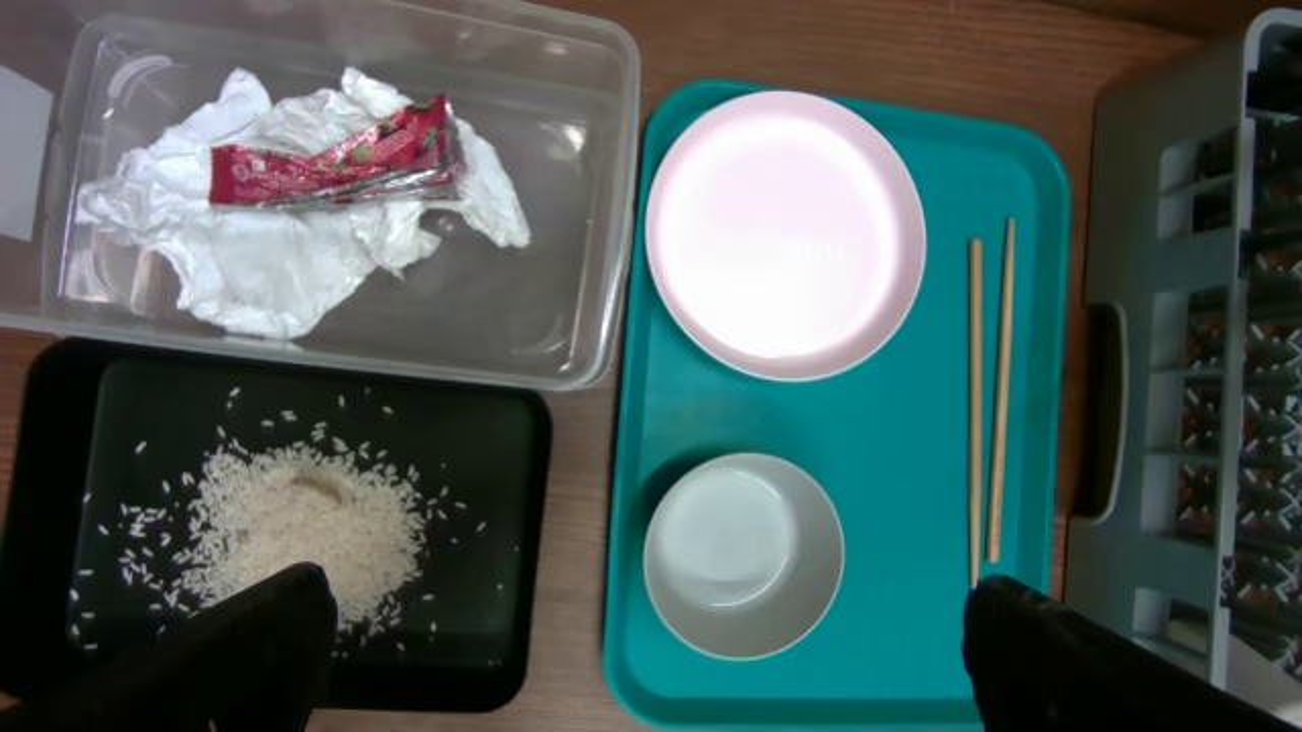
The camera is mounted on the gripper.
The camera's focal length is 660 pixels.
Q: Considering the gripper fingers open to 21 cm, is the small round white bowl at column 743, row 558 too wide to fit between them? Answer yes or no.
A: no
Q: In relation to the teal tray at column 869, row 425, is the red shiny foil-like wrapper right or left in the image?
A: left
Q: which way does the red shiny foil-like wrapper need to move to get to the small round white bowl at column 743, row 558? left or right?
A: right
Q: Measured from the teal tray at column 869, row 425, is the red shiny foil-like wrapper up or down in the camera frame?
A: up
Q: is the small round white bowl at column 743, row 558 down or up from the teal tray at column 869, row 425 in the photo? one word answer
A: down
